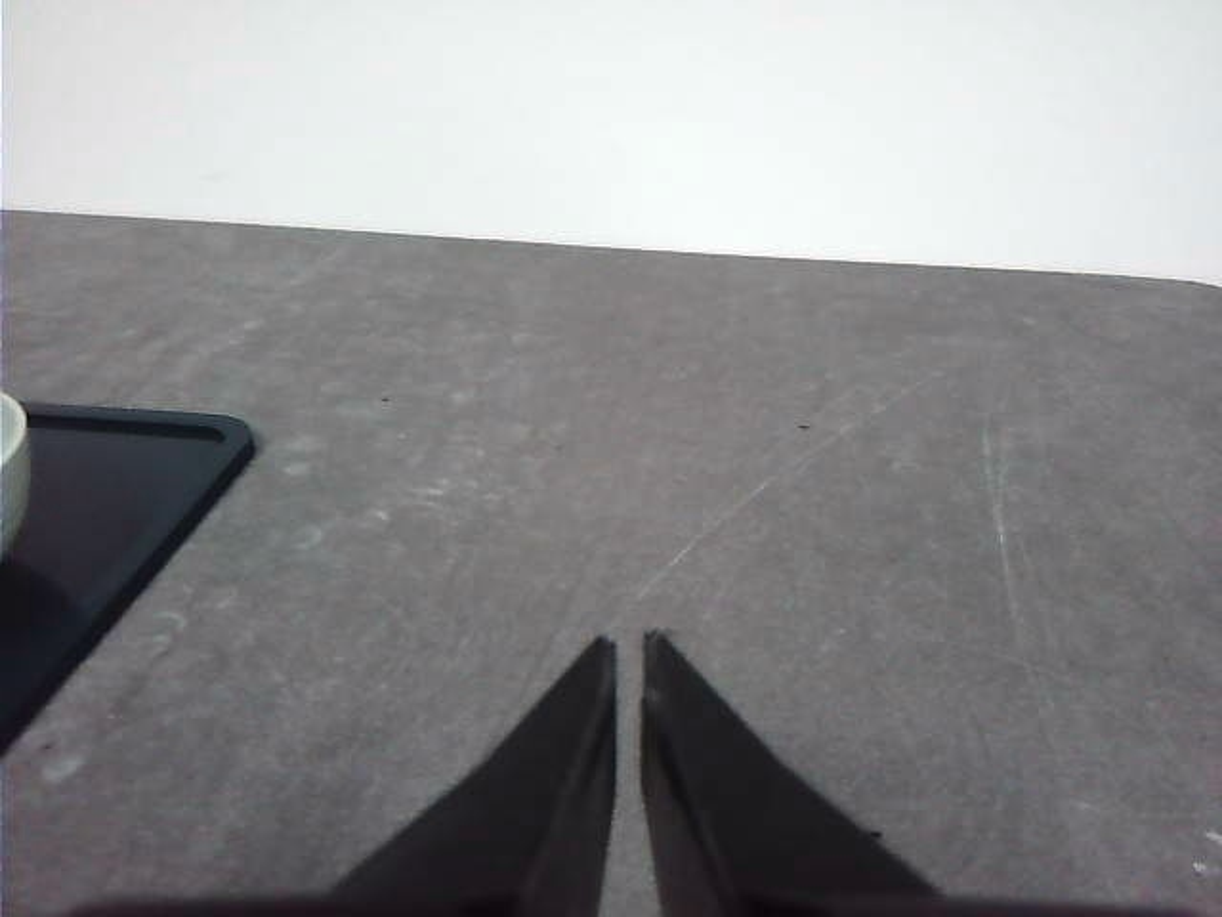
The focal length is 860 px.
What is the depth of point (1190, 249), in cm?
68.8
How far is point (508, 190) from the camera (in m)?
0.690
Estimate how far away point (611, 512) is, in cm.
38.3
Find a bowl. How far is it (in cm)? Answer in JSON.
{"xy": [8, 478], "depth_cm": 28.7}
